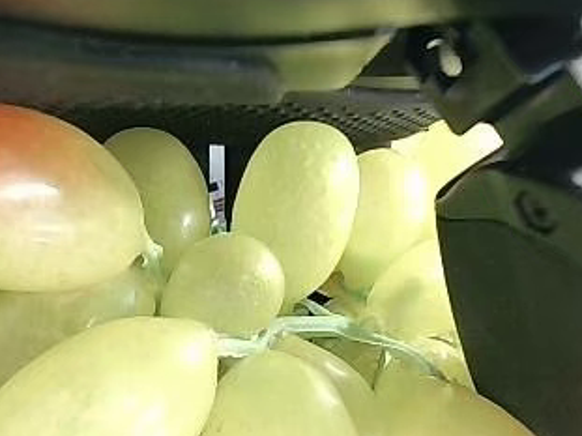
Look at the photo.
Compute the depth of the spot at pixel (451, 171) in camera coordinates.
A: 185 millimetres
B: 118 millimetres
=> B
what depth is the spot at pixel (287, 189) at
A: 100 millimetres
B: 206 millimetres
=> A
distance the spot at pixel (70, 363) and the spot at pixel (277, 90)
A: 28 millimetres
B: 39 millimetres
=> B
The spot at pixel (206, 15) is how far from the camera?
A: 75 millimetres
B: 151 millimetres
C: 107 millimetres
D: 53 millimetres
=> D
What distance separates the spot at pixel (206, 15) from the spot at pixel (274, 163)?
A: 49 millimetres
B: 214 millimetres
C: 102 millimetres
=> A
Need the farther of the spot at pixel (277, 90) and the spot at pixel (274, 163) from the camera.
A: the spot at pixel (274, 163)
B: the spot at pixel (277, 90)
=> A
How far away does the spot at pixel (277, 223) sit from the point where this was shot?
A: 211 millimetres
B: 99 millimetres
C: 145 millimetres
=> B
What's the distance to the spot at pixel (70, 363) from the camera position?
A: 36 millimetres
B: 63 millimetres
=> B
